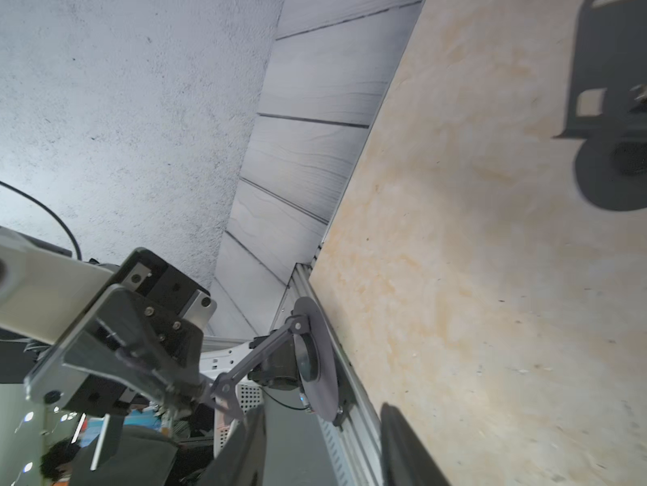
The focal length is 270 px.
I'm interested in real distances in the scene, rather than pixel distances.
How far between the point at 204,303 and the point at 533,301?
29.2 cm

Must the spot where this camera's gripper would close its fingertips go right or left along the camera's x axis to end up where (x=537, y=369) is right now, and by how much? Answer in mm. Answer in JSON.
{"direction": "right", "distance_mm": 191}

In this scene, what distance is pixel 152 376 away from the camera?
4.83 inches

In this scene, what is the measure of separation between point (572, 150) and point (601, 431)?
221 millimetres

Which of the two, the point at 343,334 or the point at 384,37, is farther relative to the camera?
the point at 384,37

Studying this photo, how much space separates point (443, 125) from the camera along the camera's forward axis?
401 millimetres

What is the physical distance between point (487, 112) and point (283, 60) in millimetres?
383

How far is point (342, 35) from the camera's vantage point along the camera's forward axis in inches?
21.51

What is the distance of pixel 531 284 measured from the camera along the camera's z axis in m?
0.26

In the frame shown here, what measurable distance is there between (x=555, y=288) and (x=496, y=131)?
181mm

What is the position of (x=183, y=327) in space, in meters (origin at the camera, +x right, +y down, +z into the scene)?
(-0.089, 0.050, 0.171)

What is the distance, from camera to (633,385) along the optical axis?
0.619 ft

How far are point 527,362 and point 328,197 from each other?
0.51 metres

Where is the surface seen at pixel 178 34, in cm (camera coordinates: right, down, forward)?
(-24.6, -32.8, 48.2)

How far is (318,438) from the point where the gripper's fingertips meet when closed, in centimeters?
48.8

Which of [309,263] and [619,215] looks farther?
[309,263]

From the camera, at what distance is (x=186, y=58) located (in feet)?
1.63

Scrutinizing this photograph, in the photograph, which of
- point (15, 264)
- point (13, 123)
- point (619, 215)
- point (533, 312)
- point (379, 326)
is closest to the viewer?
point (15, 264)

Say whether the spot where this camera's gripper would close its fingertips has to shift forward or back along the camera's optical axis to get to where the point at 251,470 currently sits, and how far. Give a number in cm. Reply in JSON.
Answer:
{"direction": "back", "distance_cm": 2.1}

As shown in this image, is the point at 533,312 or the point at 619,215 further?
the point at 533,312

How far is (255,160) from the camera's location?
0.60m

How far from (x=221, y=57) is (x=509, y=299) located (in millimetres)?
574

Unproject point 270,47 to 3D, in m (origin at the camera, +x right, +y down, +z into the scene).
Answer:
(-0.099, -0.336, 0.526)

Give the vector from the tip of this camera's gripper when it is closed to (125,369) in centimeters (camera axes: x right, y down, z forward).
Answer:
(-9.3, 0.0, 3.3)

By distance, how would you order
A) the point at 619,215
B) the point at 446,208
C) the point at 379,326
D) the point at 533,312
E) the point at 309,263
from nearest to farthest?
the point at 619,215 → the point at 533,312 → the point at 446,208 → the point at 379,326 → the point at 309,263

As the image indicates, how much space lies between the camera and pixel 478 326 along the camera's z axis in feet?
0.95

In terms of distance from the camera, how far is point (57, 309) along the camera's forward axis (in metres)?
0.14
